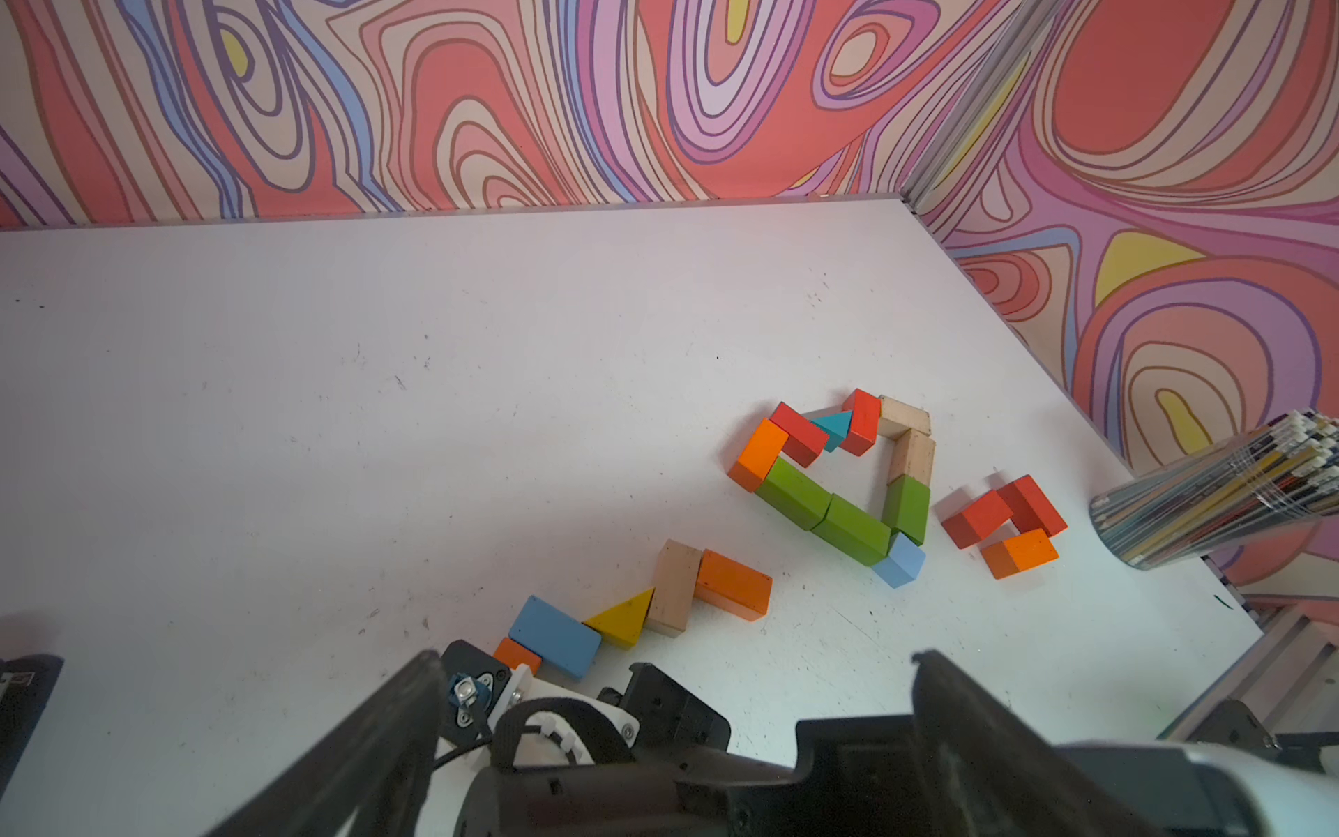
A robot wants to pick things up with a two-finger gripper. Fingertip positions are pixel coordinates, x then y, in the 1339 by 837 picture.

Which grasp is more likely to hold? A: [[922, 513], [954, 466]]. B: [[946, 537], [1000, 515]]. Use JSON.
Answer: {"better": "B", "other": "misses"}

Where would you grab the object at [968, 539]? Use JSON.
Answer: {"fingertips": [[955, 504], [983, 544]]}

